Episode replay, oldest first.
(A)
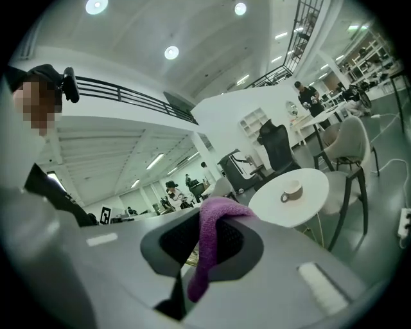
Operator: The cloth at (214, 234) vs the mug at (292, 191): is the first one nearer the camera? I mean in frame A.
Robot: yes
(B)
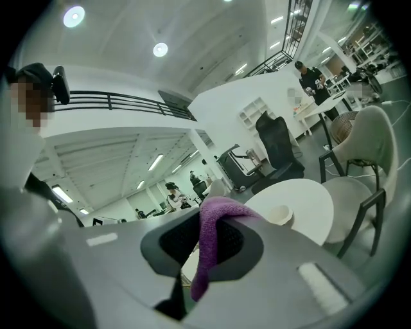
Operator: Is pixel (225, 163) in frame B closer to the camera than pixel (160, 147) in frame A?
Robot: yes
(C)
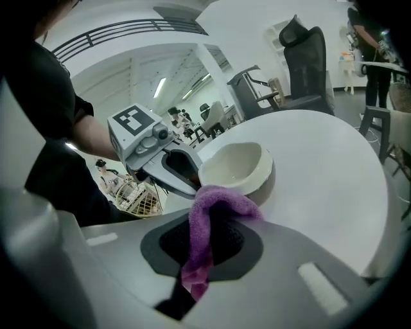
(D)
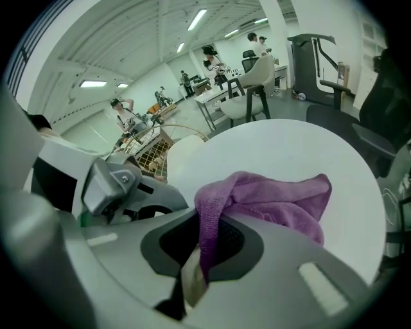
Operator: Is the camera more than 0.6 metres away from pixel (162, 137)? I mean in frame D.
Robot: yes
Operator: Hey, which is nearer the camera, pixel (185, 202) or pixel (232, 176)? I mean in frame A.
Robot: pixel (185, 202)
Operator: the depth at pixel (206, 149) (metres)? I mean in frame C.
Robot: 0.41 metres
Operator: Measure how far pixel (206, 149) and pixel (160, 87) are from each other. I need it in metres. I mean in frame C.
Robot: 3.75 metres
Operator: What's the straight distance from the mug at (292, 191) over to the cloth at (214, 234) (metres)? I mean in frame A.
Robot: 0.53 metres
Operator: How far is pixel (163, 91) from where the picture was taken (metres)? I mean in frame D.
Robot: 4.03 metres
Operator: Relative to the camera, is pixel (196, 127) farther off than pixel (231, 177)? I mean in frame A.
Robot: yes
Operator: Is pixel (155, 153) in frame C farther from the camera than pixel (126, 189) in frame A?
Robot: no
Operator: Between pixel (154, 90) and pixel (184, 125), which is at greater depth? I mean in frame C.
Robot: pixel (154, 90)
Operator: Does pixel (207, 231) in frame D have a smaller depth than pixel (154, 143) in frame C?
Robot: yes
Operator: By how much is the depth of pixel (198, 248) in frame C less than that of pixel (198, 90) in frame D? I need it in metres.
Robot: 2.78 metres
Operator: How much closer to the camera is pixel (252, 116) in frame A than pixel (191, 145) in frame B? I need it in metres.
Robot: 1.47 metres
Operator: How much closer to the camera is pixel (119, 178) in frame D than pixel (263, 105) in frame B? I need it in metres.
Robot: 2.58 metres
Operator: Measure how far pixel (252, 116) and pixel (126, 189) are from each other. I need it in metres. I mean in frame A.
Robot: 6.63 metres
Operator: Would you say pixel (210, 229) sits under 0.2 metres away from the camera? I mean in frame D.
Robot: yes
